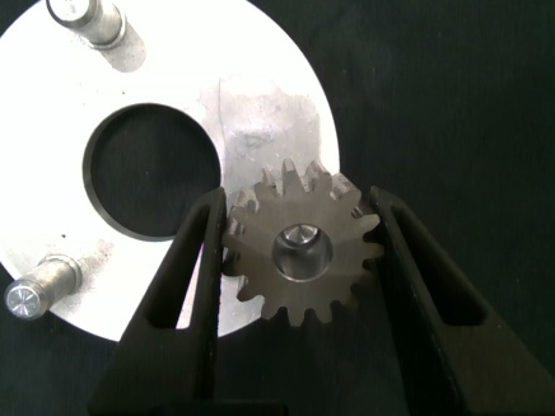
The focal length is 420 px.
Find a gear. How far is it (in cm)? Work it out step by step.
Position in the image: (298, 247)
Opposite edges: (238, 198), (354, 284)
Size in the image = √((354 - 238)² + (284 - 198)²) = 144 px
Actual size ≈ 3.6 cm
Depth = focal length × actual size / size in the image = 420 × 3.6 / 144 = 10.5 cm
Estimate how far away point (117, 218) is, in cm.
16.3
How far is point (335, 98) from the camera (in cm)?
15.4
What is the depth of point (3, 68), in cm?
14.7
